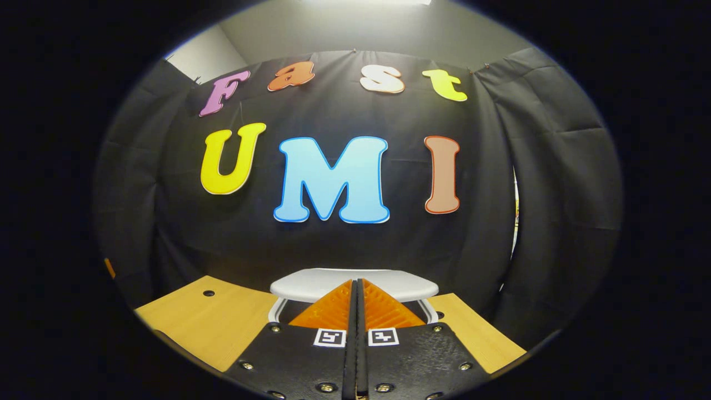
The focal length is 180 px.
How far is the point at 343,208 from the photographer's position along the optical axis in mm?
482

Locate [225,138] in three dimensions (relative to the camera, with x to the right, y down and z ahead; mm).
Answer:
(-502, -291, 480)

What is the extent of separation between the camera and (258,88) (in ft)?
1.66

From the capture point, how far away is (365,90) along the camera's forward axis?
0.52 meters

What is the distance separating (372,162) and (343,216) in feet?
0.63

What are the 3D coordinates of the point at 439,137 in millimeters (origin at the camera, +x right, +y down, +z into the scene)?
(273, -262, 512)

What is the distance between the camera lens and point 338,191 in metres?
0.48

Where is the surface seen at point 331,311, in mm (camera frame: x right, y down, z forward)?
(-17, 73, 90)

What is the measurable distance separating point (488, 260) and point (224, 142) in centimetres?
113.2

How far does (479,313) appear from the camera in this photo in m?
0.52

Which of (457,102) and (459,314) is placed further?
(457,102)

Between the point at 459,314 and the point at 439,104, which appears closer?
the point at 459,314

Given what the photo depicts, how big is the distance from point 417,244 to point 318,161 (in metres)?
0.42

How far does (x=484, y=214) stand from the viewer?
0.53 m

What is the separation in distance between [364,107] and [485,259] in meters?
0.78

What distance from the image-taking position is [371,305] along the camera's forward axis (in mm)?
99

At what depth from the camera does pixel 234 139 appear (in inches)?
19.12

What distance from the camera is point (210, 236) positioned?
1.587 feet

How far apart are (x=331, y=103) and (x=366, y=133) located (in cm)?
18.7

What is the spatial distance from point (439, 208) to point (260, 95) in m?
0.84
